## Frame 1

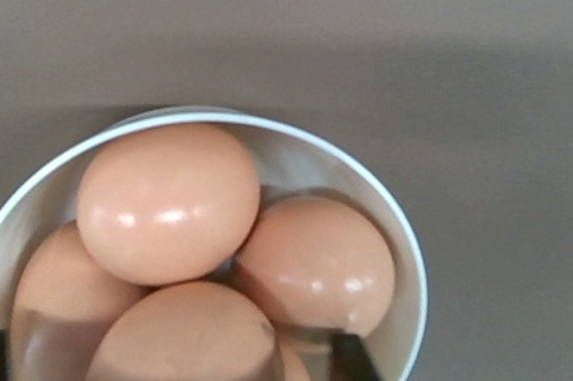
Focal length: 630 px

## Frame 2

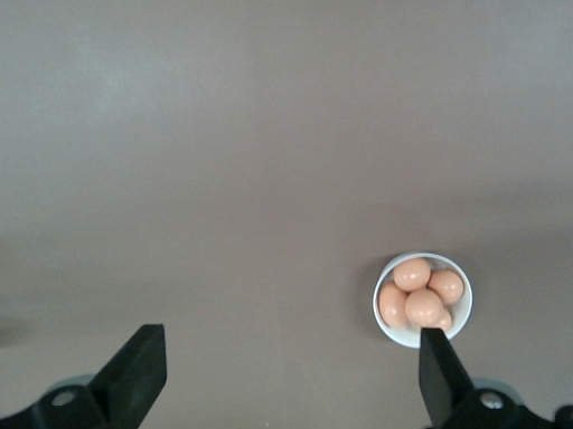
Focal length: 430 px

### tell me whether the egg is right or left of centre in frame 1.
Left

